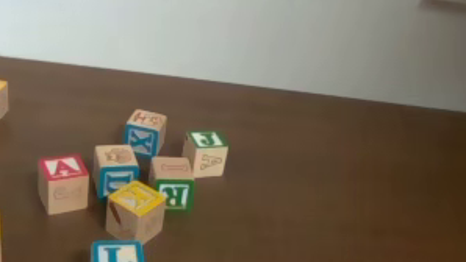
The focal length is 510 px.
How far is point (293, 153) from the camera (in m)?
0.514
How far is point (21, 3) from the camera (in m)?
0.588
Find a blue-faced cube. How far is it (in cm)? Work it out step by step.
Pixel: (146, 123)
Edges: (126, 130), (163, 137)
Apparent span = sqrt((163 - 126)^2 + (137 - 130)^2) = 38 px
Actual span: about 3.3 cm
Distance from the camera = focal length * actual span / apparent span = 510 * 3.3 / 38 = 44.3 cm
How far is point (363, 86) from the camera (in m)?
0.673
